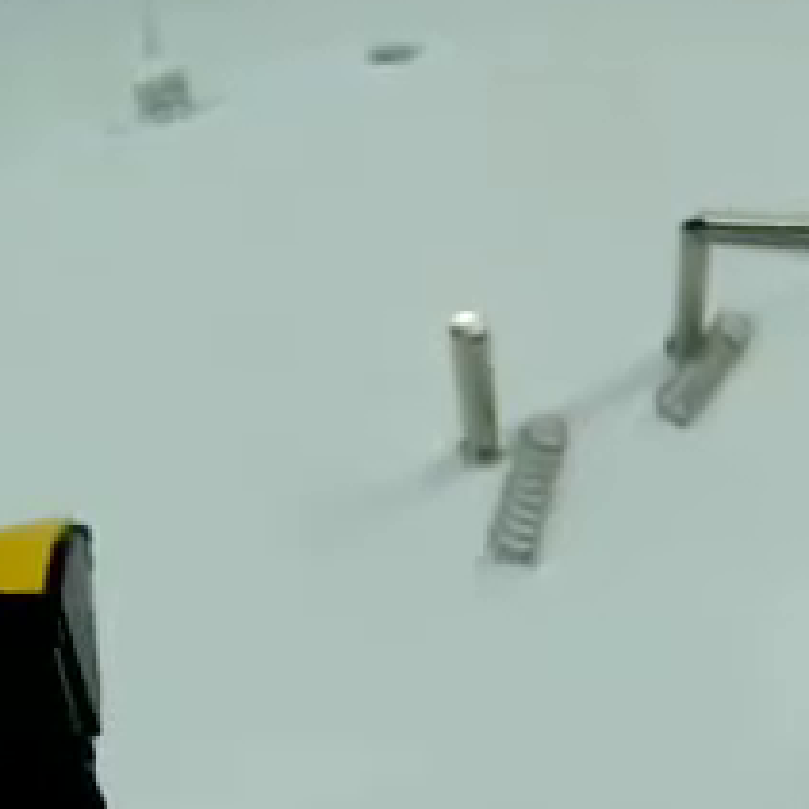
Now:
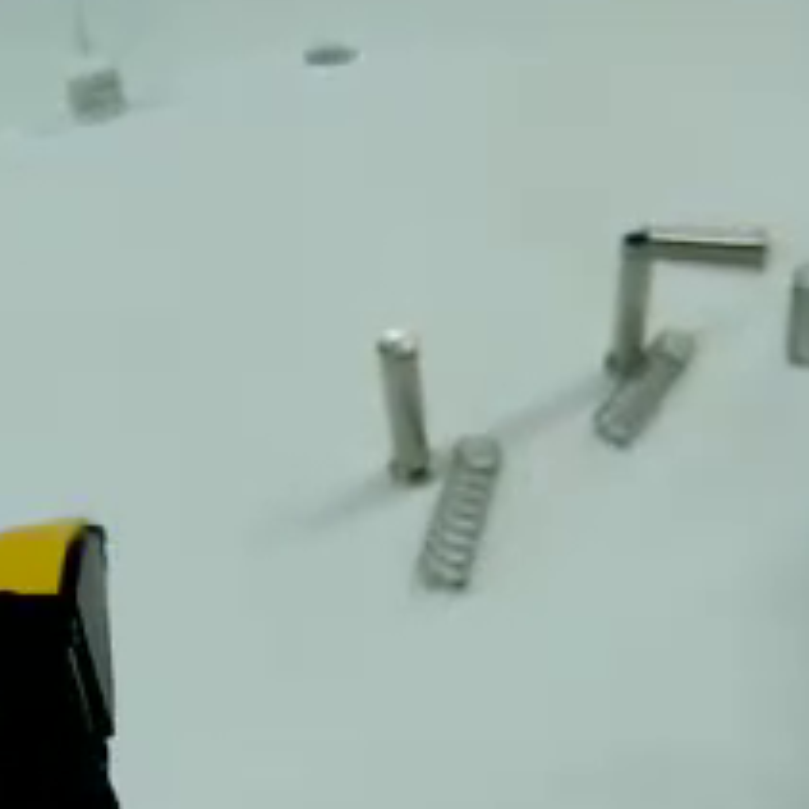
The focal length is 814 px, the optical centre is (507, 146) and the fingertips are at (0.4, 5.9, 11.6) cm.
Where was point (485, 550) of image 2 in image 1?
[551, 528]
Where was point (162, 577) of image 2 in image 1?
[221, 563]
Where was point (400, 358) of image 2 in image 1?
[470, 340]
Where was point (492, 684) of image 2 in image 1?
[556, 655]
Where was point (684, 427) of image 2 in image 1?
[743, 407]
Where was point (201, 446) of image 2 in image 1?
[270, 433]
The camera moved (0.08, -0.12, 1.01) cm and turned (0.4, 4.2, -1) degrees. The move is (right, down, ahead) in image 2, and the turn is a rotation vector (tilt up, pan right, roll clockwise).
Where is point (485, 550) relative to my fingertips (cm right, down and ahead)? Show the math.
Same point in image 1: (551, 528)
Lens distortion: too large to triangulate
Estimated depth ~ 22.6 cm
Right of the camera ~ -0.7 cm
Down from the camera ~ 12.3 cm
Offset = (right, down, depth) - fingertips = (-0.7, 12.3, 22.6) - (0.4, 5.9, 11.6) = (-1.1, 6.4, 11.0) cm
Between the fingers? no
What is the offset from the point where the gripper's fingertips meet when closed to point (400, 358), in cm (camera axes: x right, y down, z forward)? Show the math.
Same point in image 1: (470, 340)
Lens distortion: too large to triangulate
Estimated depth ~ 22.5 cm
Right of the camera = (x - centre x) * depth / focal length = (400 - 507) * 22.5 / 814 = -3.0 cm
Down from the camera = (y - centre y) * depth / focal length = (358 - 146) * 22.5 / 814 = 5.9 cm
Offset = (right, down, depth) - fingertips = (-3.0, 5.9, 22.5) - (0.4, 5.9, 11.6) = (-3.4, 0.0, 10.9) cm
Between the fingers? no
